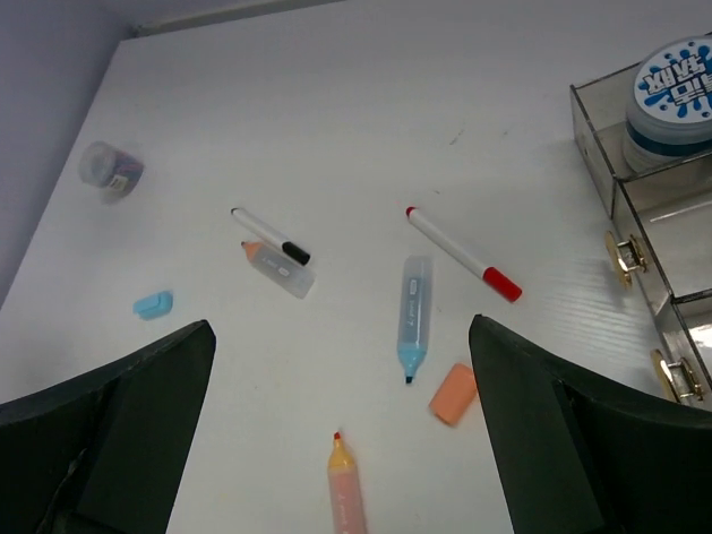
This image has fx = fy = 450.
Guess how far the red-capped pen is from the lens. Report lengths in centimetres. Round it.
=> 36 centimetres
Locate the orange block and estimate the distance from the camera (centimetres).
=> [453, 392], 32 centimetres
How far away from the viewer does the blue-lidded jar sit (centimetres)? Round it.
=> 26 centimetres
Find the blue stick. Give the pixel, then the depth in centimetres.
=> [413, 316], 35 centimetres
